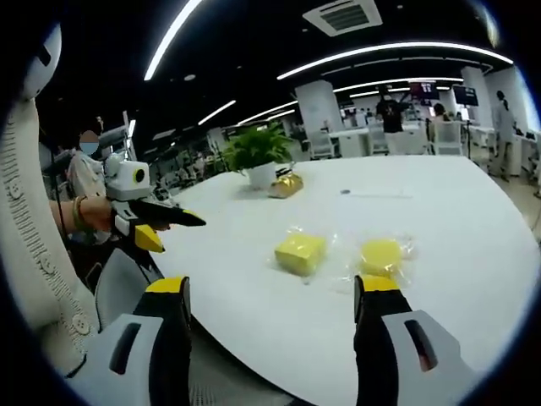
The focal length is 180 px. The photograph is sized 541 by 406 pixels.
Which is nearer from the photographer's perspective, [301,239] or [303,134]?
[301,239]

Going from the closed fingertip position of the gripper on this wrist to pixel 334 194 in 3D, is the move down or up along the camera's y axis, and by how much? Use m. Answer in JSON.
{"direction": "up", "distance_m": 0.080}

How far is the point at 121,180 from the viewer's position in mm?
205

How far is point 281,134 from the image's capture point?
880mm

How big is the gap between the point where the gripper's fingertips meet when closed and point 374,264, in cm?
20.1

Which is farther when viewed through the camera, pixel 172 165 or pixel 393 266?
pixel 172 165

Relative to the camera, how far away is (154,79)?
2272 mm

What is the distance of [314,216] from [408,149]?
108.82 inches

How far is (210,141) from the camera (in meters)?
5.248

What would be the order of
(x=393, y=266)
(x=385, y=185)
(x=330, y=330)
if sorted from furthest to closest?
1. (x=385, y=185)
2. (x=393, y=266)
3. (x=330, y=330)

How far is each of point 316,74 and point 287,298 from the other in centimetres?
573.8

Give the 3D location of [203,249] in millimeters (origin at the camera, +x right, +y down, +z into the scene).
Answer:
(-213, 153, 513)

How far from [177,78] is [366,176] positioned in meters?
3.854

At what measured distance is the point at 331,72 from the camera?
4.084m

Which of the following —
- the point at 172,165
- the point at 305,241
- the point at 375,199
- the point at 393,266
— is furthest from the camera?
the point at 172,165

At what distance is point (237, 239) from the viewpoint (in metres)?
0.527

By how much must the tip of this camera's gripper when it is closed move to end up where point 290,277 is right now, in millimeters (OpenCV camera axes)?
(25, 96, 198)

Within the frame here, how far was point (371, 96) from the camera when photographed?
4245 mm

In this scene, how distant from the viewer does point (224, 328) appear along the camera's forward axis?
240 mm

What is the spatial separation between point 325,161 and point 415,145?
89.61 inches

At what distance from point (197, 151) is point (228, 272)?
5.608 metres

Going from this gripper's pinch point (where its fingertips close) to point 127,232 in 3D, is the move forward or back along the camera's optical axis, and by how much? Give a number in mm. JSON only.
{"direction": "forward", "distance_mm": 45}

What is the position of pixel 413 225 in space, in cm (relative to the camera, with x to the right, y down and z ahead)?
(34.0, 5.9, 32.7)

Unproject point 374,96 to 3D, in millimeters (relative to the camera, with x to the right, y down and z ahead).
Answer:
(3209, -3262, 4189)

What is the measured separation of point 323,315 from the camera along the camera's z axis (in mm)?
224

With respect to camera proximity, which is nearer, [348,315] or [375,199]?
[348,315]

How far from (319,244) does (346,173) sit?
595mm
